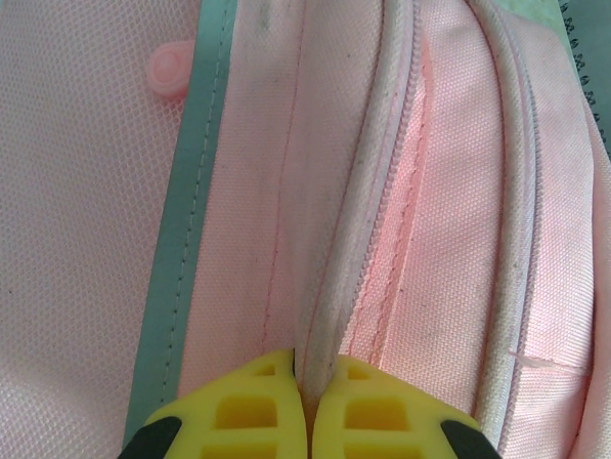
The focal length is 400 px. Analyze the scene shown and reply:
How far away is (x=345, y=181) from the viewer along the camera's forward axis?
86 millimetres

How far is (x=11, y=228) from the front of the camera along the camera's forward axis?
0.128m

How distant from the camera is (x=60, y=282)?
12.7cm

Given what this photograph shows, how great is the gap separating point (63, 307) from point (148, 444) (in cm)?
8.8

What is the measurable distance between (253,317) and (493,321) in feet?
0.213

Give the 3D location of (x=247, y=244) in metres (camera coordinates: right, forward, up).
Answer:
(-0.017, 0.117, -0.004)

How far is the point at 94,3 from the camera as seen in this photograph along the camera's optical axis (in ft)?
0.425

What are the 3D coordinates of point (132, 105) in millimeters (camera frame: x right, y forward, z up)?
(-56, 129, 40)

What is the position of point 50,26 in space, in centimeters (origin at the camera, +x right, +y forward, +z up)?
(-8.3, 13.0, 6.6)

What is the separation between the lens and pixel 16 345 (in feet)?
0.405

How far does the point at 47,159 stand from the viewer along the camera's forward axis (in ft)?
0.426

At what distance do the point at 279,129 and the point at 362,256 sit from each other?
0.053 metres

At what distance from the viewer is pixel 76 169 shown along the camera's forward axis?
0.129m

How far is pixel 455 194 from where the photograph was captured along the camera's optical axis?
0.364 ft

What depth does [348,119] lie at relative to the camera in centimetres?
8.9

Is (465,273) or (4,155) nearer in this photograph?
(465,273)

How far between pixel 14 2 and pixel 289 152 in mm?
106

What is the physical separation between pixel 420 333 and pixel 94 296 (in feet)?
0.326

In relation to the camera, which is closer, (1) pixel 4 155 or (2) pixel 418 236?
(2) pixel 418 236

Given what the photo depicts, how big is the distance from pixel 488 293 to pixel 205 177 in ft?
0.284
